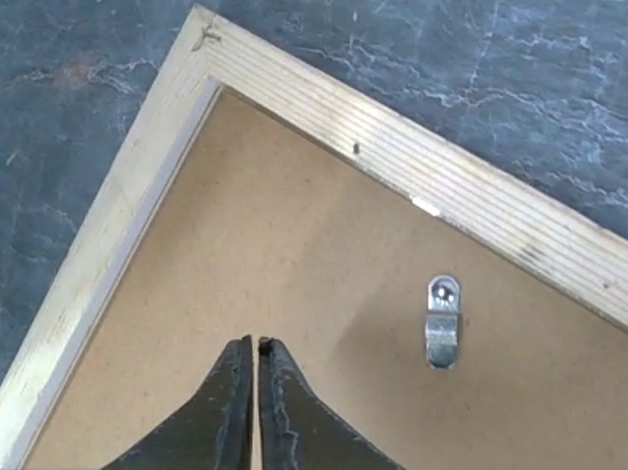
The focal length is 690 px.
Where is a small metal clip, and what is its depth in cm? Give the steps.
Location: (446, 293)
Edges: (442, 275), (442, 368)
Span in the image = 368 − 275 = 93 px
True span ≈ 2.3 cm
Depth = focal length × true span ÷ span in the image = 690 × 2.3 ÷ 93 = 17.1 cm
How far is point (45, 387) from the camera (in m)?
0.213
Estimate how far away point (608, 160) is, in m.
0.165
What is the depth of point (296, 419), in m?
0.097
